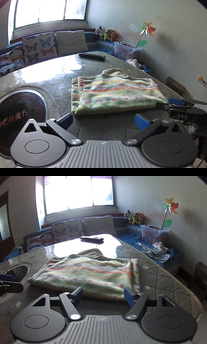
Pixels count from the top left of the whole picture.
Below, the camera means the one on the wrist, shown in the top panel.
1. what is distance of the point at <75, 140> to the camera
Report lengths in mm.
62 mm
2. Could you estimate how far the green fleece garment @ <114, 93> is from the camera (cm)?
28.4 cm
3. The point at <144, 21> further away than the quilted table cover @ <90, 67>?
Yes
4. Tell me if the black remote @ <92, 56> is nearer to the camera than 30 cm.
No
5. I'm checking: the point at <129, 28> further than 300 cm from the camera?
No
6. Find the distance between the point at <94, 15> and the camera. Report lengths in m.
2.002 m
